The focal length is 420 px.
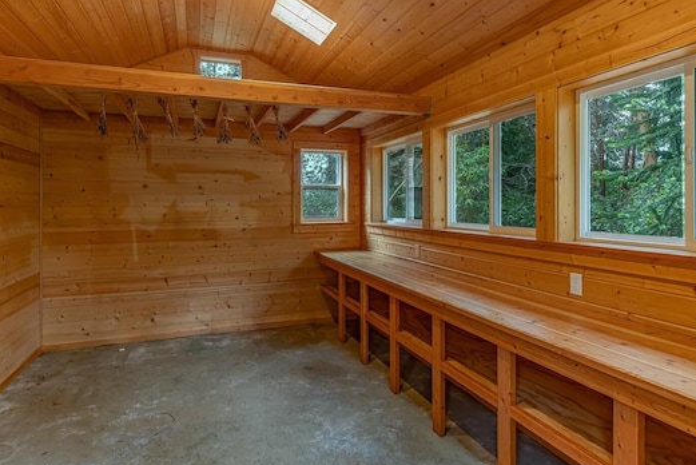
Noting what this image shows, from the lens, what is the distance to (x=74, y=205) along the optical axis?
4362 millimetres

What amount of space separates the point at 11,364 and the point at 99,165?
79.7 inches

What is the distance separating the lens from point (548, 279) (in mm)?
2450

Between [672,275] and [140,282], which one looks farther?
[140,282]

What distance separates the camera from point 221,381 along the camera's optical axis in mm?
3516

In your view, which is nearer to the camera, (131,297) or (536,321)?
(536,321)

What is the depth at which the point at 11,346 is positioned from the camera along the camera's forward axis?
3.60m

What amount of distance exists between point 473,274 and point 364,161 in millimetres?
2599

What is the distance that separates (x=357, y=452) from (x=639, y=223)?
1.99m

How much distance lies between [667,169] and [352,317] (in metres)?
3.92

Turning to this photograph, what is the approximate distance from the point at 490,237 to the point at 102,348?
4.05m

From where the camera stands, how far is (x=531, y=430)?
6.38ft

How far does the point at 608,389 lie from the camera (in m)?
1.55

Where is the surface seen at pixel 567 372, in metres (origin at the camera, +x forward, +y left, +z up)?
(1.73, -0.90, -0.57)

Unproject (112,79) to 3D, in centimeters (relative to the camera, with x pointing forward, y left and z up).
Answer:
(280, 159, 104)

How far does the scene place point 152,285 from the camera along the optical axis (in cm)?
470

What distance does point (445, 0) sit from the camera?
8.60 ft

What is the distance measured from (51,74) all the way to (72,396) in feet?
7.77

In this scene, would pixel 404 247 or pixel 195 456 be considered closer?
pixel 195 456

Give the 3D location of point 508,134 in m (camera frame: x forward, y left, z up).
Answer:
(3.02, -1.18, 0.72)

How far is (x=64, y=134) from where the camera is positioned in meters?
4.28

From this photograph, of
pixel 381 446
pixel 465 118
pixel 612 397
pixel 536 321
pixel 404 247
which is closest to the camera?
pixel 612 397

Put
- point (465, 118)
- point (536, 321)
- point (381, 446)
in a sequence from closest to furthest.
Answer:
1. point (536, 321)
2. point (381, 446)
3. point (465, 118)
